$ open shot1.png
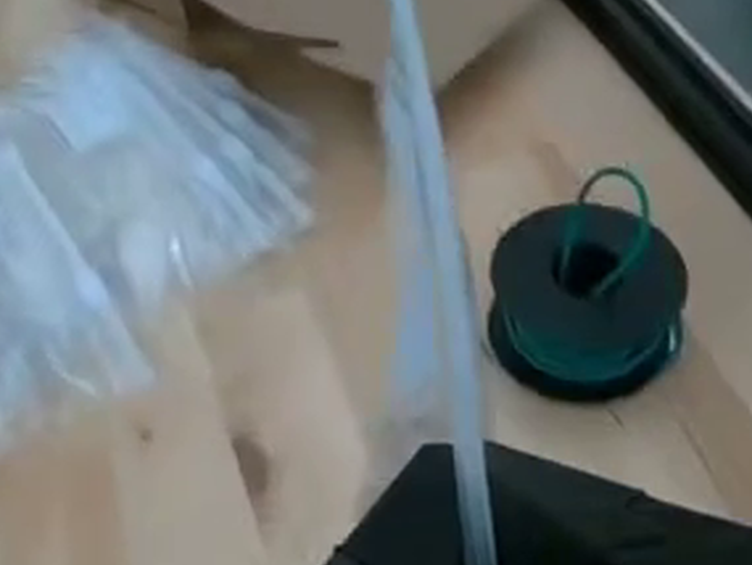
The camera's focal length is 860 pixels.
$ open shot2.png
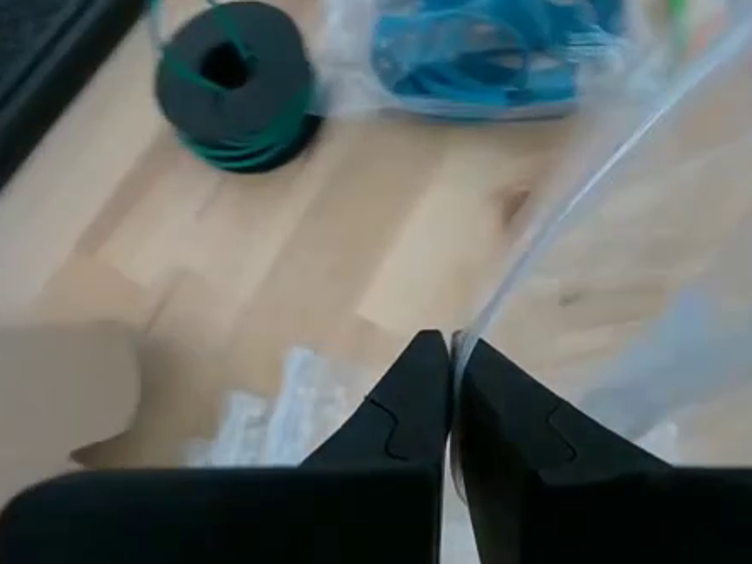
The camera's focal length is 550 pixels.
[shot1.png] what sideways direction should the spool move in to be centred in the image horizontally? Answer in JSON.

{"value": "left"}

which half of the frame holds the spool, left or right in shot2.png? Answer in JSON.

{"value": "left"}

